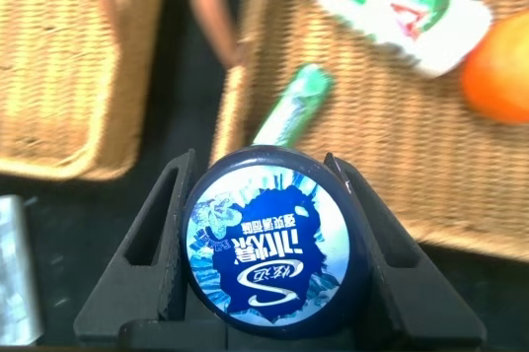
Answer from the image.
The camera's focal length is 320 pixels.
With two side-by-side cameras at this spot, which would have the bigger pixel offset between views: the dark blue jar or the orange seen at (507, 73)?
[A] the orange [B] the dark blue jar
Answer: [B] the dark blue jar
If image x increased to the left instead, would the x of the orange seen at (507, 73) minus the x of the dark blue jar be negative or positive?
[A] negative [B] positive
Answer: [A] negative
If the camera focused exactly on the orange seen at (507, 73), would the dark blue jar be blurred because it lies in front of the focus or behind the focus?
[A] in front of the focus [B] behind the focus
Answer: [A] in front of the focus
With y growing downward, would a filter keeping objects whose y is smaller than the y of the orange seen at (507, 73) keep the dark blue jar?
[A] yes [B] no
Answer: [B] no
To push the orange seen at (507, 73) out of the shot without it ever being centred, should the camera turn right or left?
[A] left [B] right
Answer: [A] left
